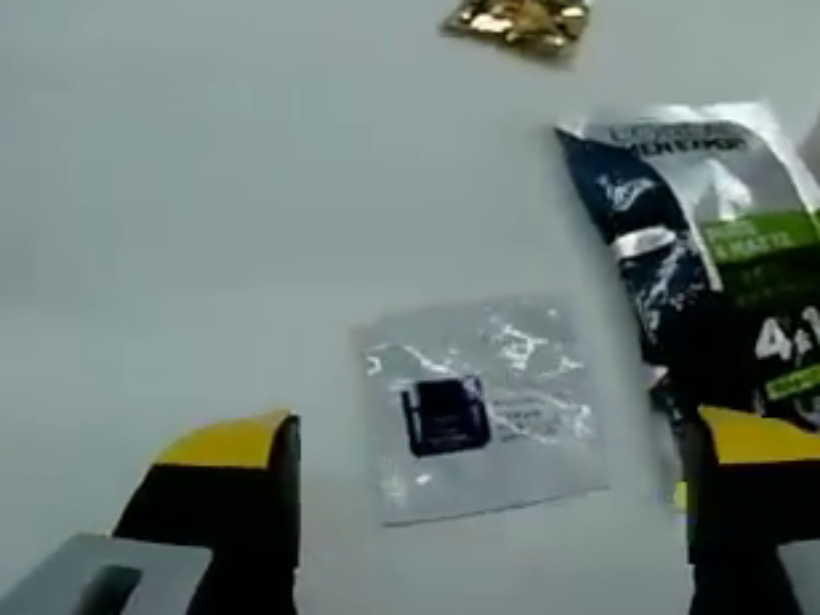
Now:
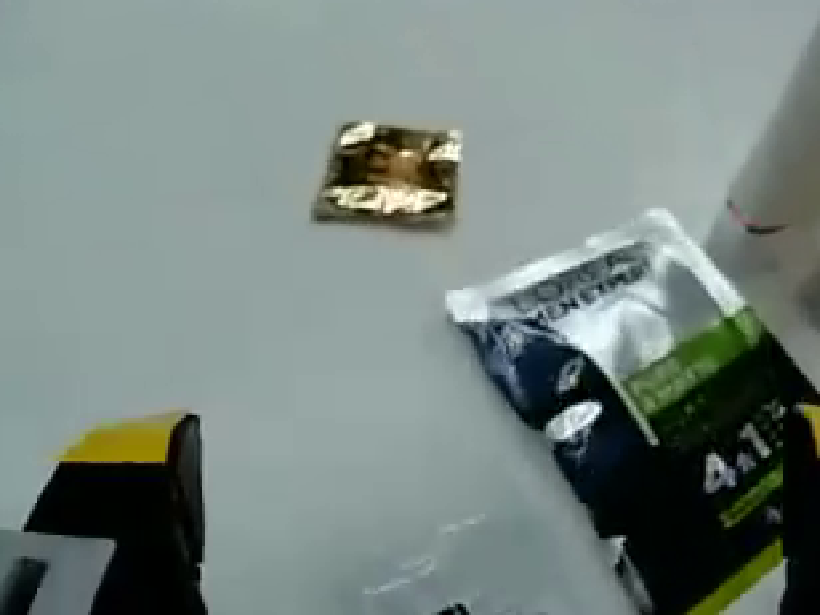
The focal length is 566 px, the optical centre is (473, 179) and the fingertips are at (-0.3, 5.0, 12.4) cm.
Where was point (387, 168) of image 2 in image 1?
[519, 9]
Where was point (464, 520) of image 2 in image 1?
[514, 298]
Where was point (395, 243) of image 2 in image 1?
[514, 64]
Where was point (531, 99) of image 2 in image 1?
out of view
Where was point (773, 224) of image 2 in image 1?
out of view
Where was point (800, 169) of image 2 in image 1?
out of view
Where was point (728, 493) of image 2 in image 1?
[778, 364]
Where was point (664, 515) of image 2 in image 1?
[710, 363]
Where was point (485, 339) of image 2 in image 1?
[578, 150]
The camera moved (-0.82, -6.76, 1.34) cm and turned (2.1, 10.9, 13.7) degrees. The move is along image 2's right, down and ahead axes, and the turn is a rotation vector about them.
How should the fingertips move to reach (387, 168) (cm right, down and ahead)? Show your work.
In image 1: (519, 9)
Lens distortion: small
With the camera's turn undone = (519, 9) rotated by (-2.1, -10.9, -13.7) degrees = (373, 37)
Parallax in y = 37 - 168 = -131 px
Pixels from centre = 37 - 179 = -142 px
Depth = (focal length * move down - pixels from centre * move ahead) / parallax = (566 * (-6.76) - (-142) * 1.34) / (-131) = (-3826.16 - (-190.28)) / (-131) = -3635.88 / (-131) = 27.8 cm
Right of the camera = (x - centre x) * depth / focal length = (387 - 473) * 27.8 / 566 = -4.2 cm
Down from the camera = (y - centre y) * depth / focal length = (168 - 179) * 27.8 / 566 = -0.5 cm
From the fingertips = (right, down, depth) - fingertips = (-4.2, -0.5, 27.8) - (-0.3, 5.0, 12.4) = (-3.9, -5.5, 15.4) cm
Would closing now pinch that exact spot? no
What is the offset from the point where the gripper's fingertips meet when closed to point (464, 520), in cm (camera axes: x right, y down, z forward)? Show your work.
In image 1: (514, 298)
Lens distortion: too large to triangulate
Estimated depth ≈ 16.2 cm
Right of the camera ≈ -0.3 cm
Down from the camera ≈ 11.2 cm
From the fingertips = (right, down, depth) - fingertips = (-0.3, 11.2, 16.2) - (-0.3, 5.0, 12.4) = (0.0, 6.2, 3.8) cm
Would closing now pinch that exact spot? no
